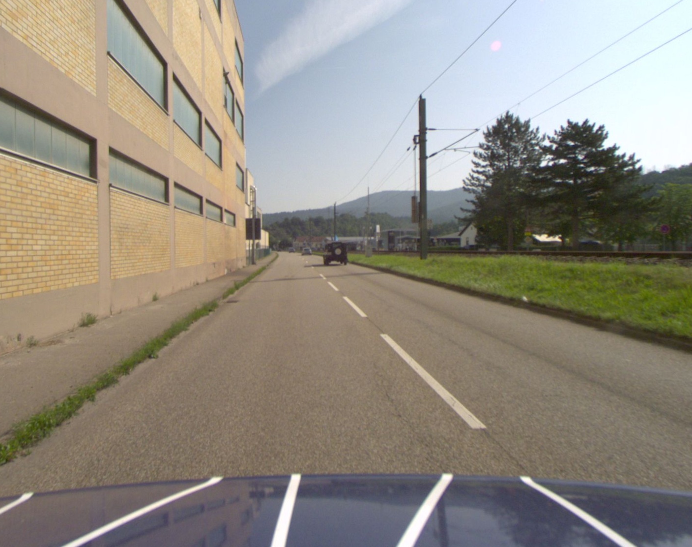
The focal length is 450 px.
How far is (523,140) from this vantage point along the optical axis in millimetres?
51736

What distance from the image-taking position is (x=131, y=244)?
10556 mm

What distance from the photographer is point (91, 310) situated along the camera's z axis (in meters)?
8.46

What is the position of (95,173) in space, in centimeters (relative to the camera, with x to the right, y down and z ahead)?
(-516, -204, 852)

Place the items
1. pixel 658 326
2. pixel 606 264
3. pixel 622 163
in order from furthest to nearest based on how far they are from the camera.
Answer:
pixel 622 163 → pixel 606 264 → pixel 658 326

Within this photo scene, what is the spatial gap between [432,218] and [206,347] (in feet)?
68.6

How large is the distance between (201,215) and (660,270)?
15.8 meters

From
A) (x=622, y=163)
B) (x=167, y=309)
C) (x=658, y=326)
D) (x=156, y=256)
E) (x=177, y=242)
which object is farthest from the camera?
(x=622, y=163)

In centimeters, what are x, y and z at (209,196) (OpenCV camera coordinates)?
(-648, -363, 2011)

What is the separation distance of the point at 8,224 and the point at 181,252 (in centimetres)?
940

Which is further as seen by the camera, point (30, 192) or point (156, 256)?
point (156, 256)

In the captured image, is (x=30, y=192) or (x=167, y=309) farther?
(x=167, y=309)

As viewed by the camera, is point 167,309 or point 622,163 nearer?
point 167,309

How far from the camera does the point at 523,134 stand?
169 feet

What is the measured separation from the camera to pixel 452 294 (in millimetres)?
14576

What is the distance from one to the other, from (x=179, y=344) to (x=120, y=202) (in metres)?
4.16

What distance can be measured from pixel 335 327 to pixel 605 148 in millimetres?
38418

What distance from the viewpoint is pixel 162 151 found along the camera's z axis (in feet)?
42.8

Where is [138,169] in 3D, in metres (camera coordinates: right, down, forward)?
(-5.59, -2.77, 11.28)

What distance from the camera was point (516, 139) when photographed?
51.7 metres

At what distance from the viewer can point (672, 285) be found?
900 centimetres

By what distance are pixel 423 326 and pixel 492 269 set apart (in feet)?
24.7

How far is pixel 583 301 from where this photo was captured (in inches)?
390
